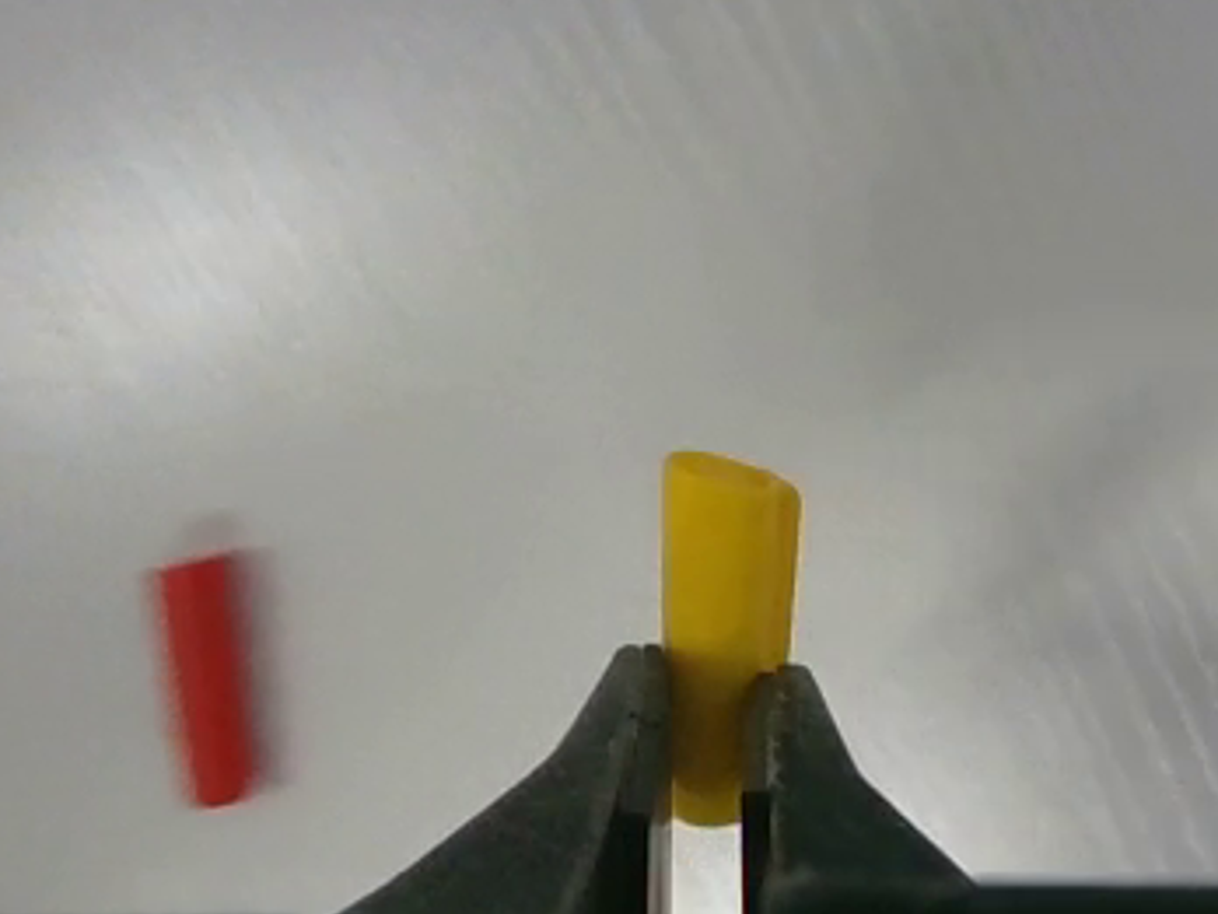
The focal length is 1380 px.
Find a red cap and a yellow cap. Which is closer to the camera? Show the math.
Red cap: pixel (204, 677), depth ≈ 21.9 cm
Yellow cap: pixel (729, 572), depth ≈ 13.8 cm
Depths: 13.8 < 21.9
Closer to the camera: yellow cap
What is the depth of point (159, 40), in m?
0.205
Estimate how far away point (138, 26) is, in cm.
20.6
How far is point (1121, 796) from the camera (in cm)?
20.8
